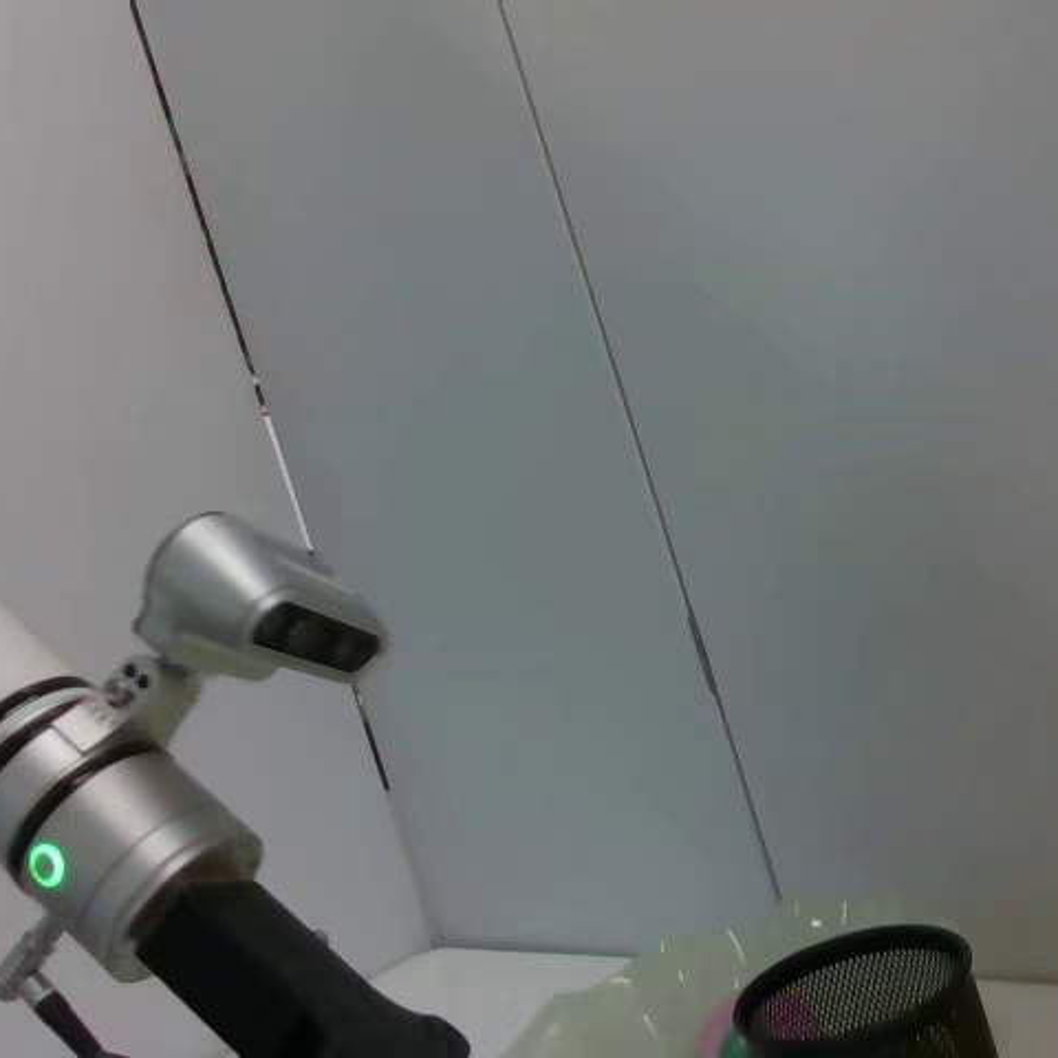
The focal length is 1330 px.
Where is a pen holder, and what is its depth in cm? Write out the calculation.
Position in the image: (860, 1003)
Edge pixels: (743, 990), (977, 990)
Apparent size = 977 - 743 = 234 px
Real size ≈ 8.4 cm
Depth = focal length · real size / apparent size = 1330 · 8.4 / 234 = 47.7 cm
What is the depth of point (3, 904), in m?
0.862
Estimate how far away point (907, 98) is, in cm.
58.0
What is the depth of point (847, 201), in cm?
61.3
